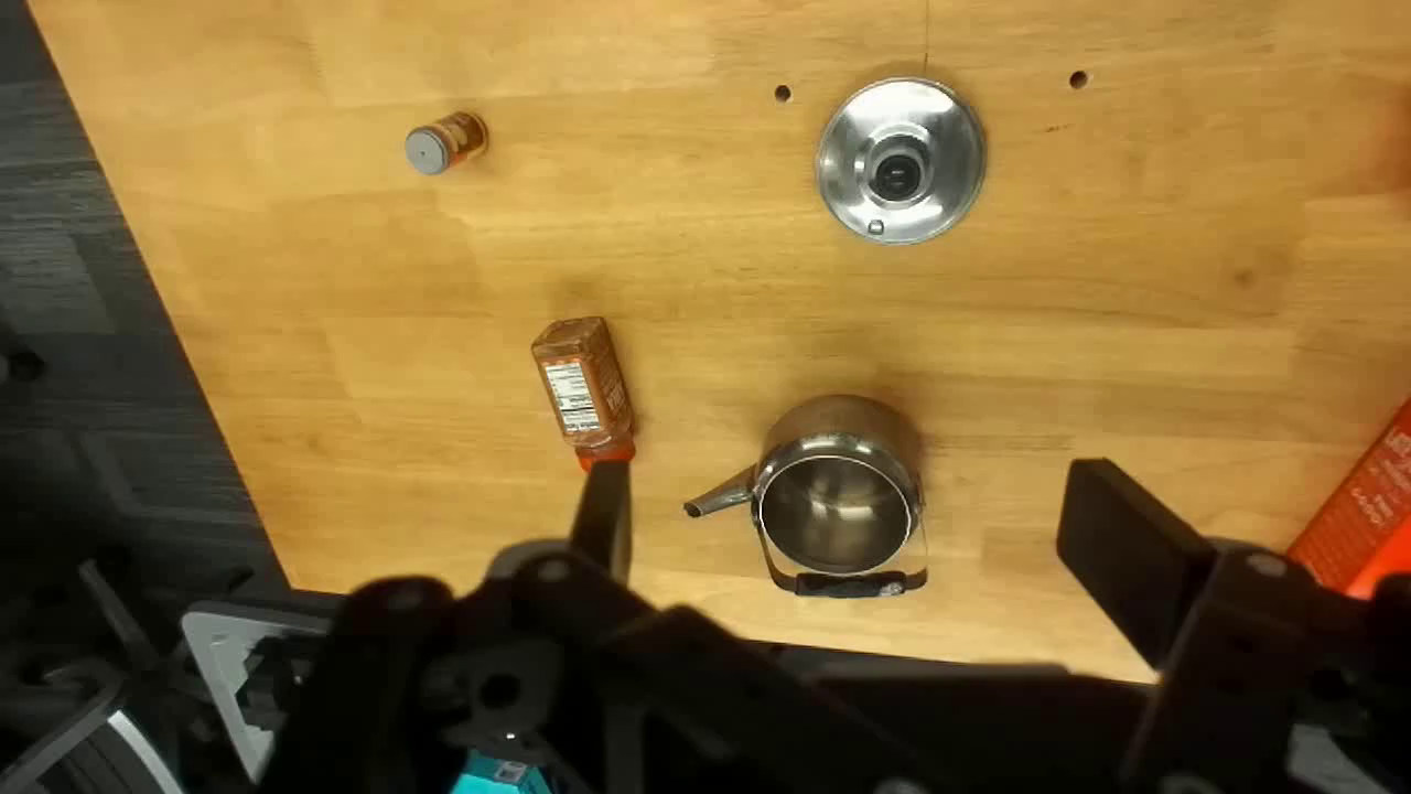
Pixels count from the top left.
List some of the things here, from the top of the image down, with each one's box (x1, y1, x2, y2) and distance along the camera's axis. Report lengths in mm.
1. metal pot lid: [816, 78, 985, 245]; 451 mm
2. small spice jar: [406, 112, 487, 175]; 478 mm
3. small spice jar: [531, 316, 635, 470]; 552 mm
4. metal kettle: [685, 395, 926, 597]; 570 mm
5. red box: [1289, 401, 1411, 599]; 479 mm

